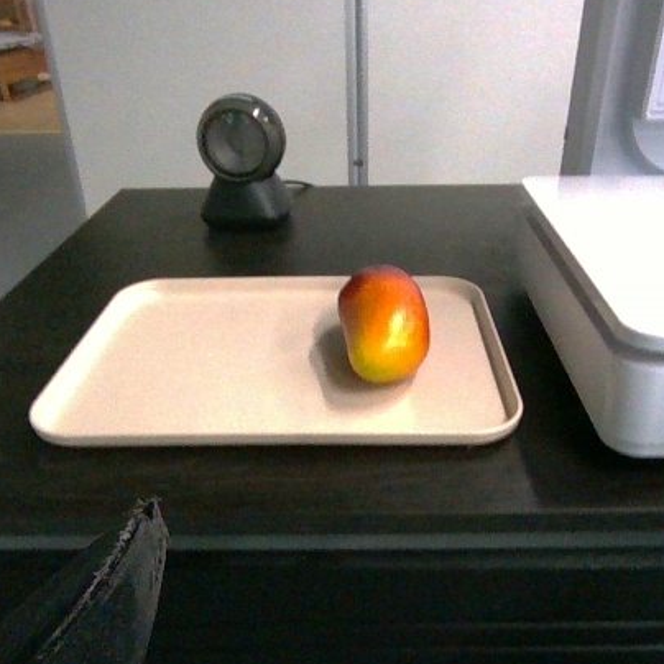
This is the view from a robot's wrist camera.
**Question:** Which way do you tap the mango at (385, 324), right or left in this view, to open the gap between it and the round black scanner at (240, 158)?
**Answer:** Right

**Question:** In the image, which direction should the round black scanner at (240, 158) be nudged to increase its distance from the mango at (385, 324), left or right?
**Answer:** Left

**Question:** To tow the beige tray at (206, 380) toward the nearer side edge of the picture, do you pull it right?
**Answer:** No

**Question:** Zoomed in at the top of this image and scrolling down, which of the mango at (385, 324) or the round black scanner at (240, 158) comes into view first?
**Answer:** The round black scanner

